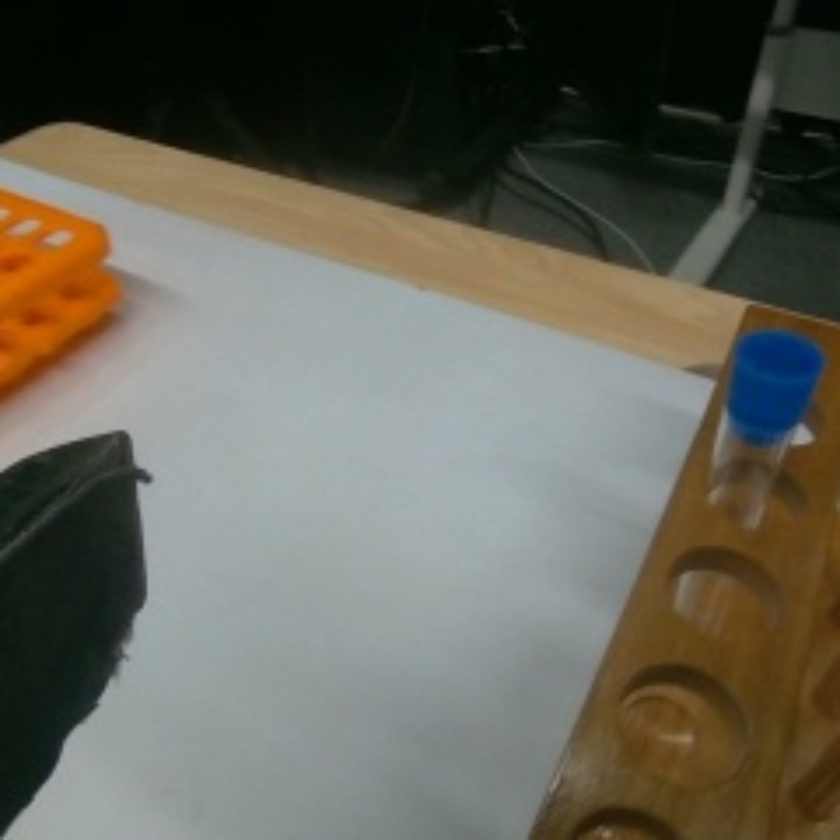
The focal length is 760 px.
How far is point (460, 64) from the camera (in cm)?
153.7
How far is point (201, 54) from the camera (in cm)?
144.8
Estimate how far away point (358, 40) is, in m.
1.400
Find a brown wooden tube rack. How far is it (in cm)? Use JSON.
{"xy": [705, 733], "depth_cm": 13.5}
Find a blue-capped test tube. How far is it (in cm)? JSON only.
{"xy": [775, 358], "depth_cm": 14.5}
